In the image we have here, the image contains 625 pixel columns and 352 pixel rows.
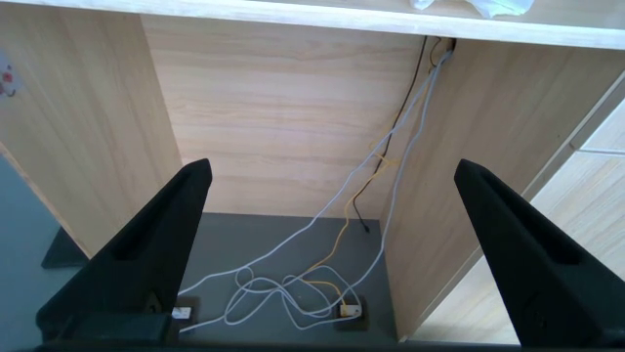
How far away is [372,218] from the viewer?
54.45 inches

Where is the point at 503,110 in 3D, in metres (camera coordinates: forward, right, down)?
(0.608, 0.352, -0.153)

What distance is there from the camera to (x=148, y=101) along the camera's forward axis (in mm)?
891

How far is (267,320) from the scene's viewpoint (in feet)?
3.684

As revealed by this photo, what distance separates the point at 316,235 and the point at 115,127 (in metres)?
0.796

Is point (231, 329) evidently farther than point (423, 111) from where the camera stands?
Yes

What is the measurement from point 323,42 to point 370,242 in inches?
30.29

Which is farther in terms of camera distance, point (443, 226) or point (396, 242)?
point (396, 242)

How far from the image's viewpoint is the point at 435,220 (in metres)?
0.872

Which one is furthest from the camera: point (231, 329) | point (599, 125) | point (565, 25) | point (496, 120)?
point (231, 329)

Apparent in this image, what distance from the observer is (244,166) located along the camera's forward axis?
1.177 m

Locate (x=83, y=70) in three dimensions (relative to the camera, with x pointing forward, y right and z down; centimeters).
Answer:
(63.7, -43.8, -23.7)

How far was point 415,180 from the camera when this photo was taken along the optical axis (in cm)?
100.9

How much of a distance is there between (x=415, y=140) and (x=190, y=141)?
719 millimetres

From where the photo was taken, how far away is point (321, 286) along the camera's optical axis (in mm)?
1198

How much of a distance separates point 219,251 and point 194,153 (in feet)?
1.250

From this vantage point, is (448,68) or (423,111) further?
(423,111)

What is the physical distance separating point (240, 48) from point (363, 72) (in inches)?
13.25

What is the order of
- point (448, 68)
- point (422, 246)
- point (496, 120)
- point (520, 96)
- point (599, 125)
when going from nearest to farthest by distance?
point (599, 125)
point (520, 96)
point (496, 120)
point (448, 68)
point (422, 246)

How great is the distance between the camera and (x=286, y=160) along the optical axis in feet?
3.797

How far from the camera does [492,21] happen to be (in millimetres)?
309

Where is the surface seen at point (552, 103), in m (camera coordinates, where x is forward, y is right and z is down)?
(0.495, 0.359, -0.136)

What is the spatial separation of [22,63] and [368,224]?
1.126m
